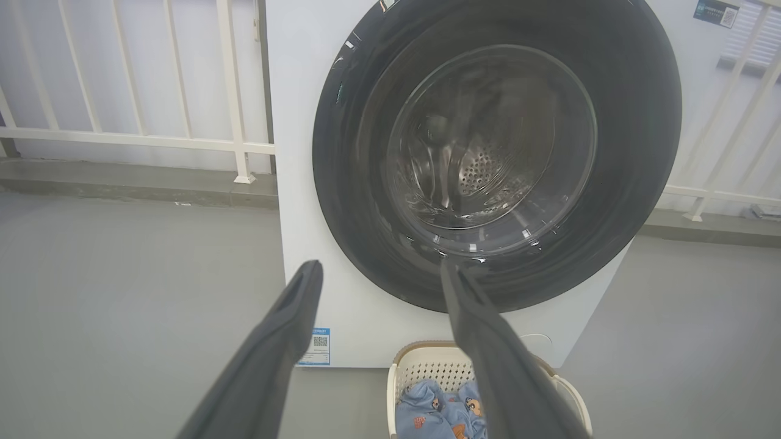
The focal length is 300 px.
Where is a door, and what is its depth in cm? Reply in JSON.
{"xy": [634, 152], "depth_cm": 39.0}
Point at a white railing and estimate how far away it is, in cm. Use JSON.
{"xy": [134, 141], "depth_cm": 119.6}
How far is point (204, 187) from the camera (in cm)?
126.4
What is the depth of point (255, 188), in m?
1.299
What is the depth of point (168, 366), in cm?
60.2
